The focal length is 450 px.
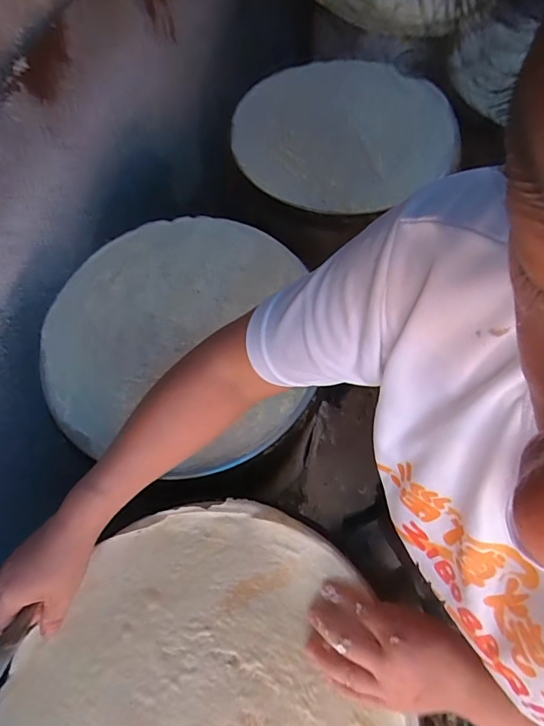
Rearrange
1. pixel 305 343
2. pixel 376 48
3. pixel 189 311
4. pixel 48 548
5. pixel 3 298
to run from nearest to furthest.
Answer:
pixel 305 343, pixel 48 548, pixel 189 311, pixel 3 298, pixel 376 48

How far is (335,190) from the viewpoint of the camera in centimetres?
69.6

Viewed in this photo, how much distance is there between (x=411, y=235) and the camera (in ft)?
0.788

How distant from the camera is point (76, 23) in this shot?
75.1 centimetres

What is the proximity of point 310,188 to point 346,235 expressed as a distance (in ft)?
0.310

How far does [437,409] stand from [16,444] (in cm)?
65.4

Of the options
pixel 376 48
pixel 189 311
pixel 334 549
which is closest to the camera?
pixel 334 549

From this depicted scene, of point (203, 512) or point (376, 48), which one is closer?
point (203, 512)

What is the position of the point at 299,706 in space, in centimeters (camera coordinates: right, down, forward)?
(2.5, 31.3, 41.1)

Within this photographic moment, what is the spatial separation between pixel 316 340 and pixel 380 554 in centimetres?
108.2

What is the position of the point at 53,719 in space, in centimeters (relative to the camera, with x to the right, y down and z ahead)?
(-20.1, 32.7, 41.2)

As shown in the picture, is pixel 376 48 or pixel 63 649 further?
pixel 376 48

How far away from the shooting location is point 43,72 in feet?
2.353

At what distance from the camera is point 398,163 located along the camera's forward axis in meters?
0.704

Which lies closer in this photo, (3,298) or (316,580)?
(316,580)

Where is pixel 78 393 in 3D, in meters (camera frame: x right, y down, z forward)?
(-0.244, 0.038, 0.565)

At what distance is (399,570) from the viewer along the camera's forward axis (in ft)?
3.759

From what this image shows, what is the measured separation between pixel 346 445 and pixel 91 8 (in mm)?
1180

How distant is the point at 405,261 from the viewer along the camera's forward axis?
24.1 centimetres

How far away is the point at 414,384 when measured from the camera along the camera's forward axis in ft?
0.905

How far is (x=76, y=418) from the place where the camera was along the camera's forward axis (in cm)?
55.6

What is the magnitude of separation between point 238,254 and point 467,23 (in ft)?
2.488

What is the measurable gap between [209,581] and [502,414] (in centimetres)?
34.4
